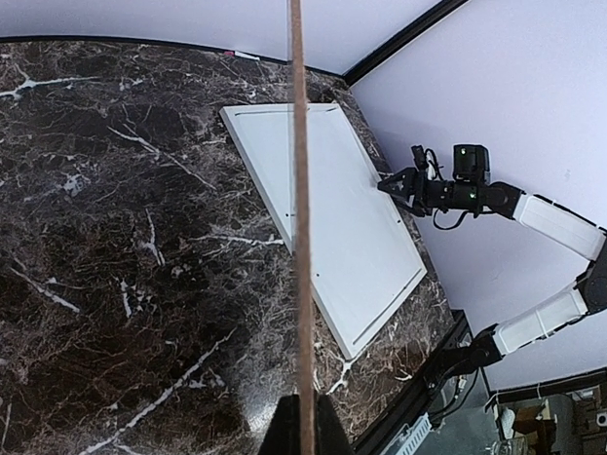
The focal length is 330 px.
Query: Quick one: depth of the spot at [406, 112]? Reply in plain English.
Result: The camera is 836 mm from the spot at [406, 112].
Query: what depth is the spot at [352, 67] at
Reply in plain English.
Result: Its depth is about 878 mm.
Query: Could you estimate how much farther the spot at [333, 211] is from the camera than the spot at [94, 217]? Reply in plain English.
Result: Close to 275 mm.
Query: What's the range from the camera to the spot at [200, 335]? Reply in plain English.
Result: The spot at [200, 335] sits about 354 mm away.
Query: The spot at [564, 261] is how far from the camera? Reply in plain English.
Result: Roughly 618 mm from the viewpoint.
